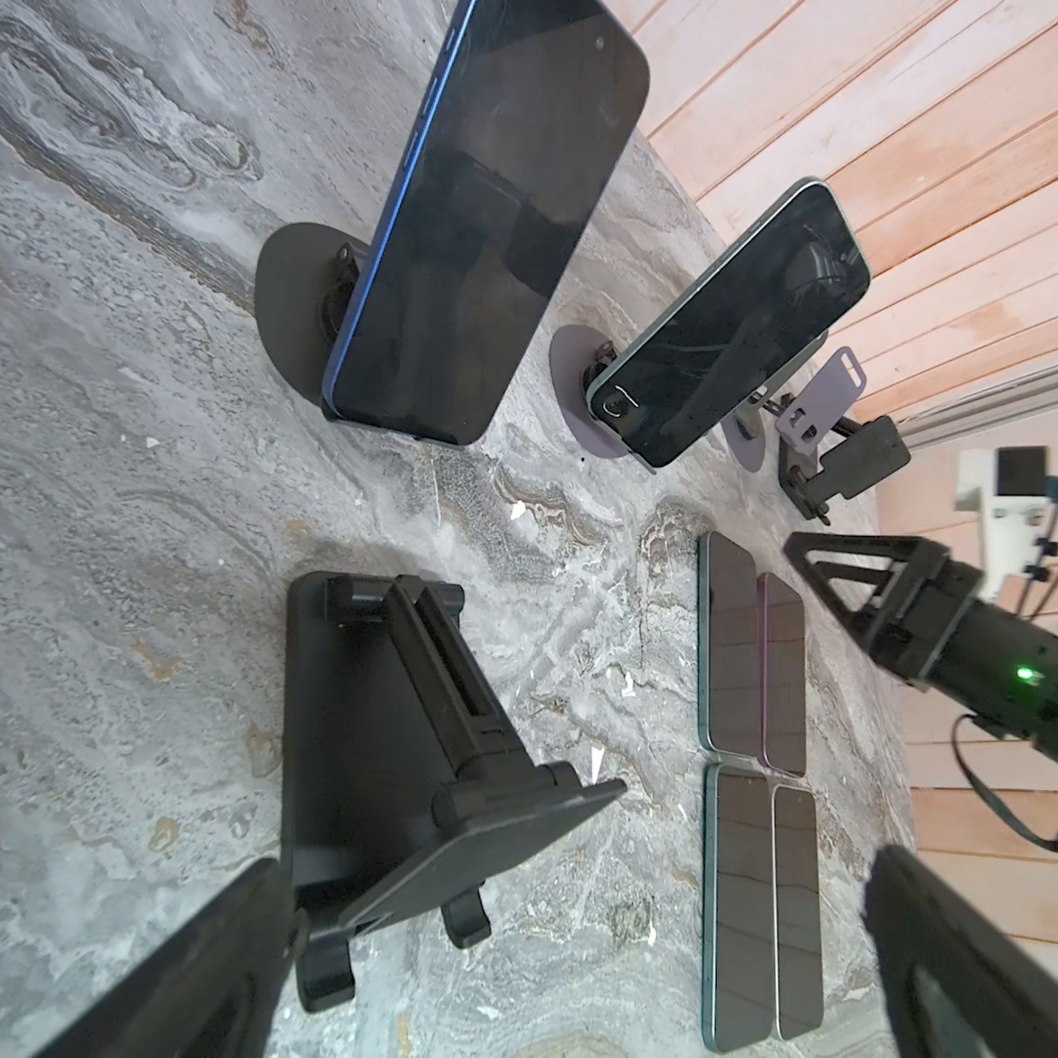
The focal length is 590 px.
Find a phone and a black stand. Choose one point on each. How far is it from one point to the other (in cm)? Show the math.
Phone: at (538, 82), depth: about 17.8 cm
Black stand: at (374, 733), depth: about 21.9 cm
Gap in the image plane: about 20.5 cm
Depth gap = 21.9 - 17.8 = 4.1 cm
Straight-line distance = sqrt(gap in the image plane^2 + depth gap^2) = sqrt(20.5^2 + 4.1^2) = 20.9 cm
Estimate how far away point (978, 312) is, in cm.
65.7
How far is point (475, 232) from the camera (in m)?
0.195
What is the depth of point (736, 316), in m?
0.282
